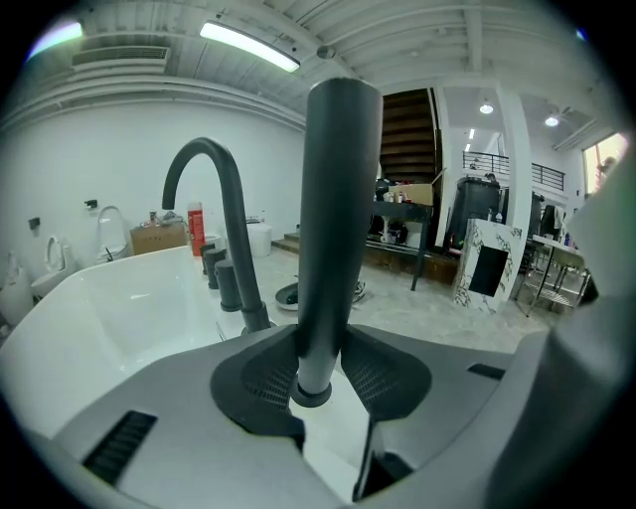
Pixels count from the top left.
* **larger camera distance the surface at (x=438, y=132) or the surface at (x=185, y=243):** the surface at (x=438, y=132)
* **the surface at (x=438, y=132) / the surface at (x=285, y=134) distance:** 4.40 meters
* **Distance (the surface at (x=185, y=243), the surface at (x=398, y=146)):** 5.76 meters
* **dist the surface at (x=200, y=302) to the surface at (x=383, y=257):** 2.98 meters
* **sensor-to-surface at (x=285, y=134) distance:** 3.74 meters
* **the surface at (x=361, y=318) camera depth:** 1.45 meters
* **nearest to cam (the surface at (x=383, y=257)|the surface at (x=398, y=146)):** the surface at (x=383, y=257)
